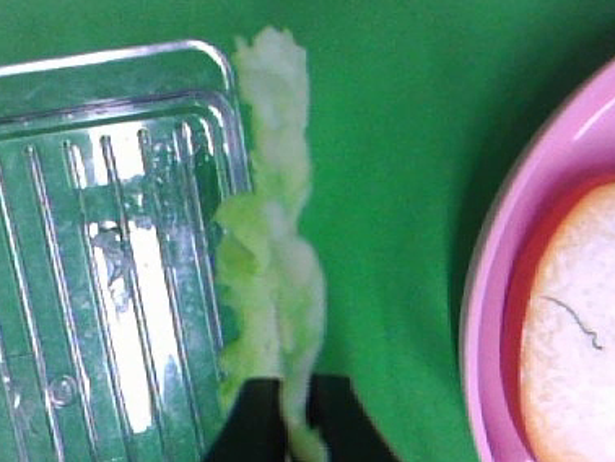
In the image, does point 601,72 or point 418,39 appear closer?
point 601,72

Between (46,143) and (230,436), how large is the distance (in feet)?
0.530

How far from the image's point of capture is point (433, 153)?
0.247 metres

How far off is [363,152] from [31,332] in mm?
116

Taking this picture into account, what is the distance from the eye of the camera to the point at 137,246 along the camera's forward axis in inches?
9.61

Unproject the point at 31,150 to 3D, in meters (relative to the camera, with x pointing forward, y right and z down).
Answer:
(0.235, -0.081, -0.024)

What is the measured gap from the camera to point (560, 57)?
246 millimetres

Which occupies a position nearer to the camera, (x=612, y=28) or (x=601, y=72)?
(x=601, y=72)

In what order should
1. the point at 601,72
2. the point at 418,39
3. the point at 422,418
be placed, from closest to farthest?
1. the point at 601,72
2. the point at 418,39
3. the point at 422,418

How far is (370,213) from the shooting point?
249mm

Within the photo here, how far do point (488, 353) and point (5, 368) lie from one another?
14.7 cm

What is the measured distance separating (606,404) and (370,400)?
7.1 centimetres

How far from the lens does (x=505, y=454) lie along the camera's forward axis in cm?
24.7

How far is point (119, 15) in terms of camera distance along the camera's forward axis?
0.230 m

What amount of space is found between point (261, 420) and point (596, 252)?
0.533ft

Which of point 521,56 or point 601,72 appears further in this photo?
point 521,56

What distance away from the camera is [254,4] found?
0.766 feet

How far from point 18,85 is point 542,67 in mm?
156

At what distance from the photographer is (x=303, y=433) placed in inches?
4.01

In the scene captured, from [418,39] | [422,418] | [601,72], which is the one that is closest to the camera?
[601,72]

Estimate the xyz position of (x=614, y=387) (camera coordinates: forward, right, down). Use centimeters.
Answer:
(24.3, 9.1, 4.7)

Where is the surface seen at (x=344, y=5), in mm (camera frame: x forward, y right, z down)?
(236, 11, -66)

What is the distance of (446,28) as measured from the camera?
240mm
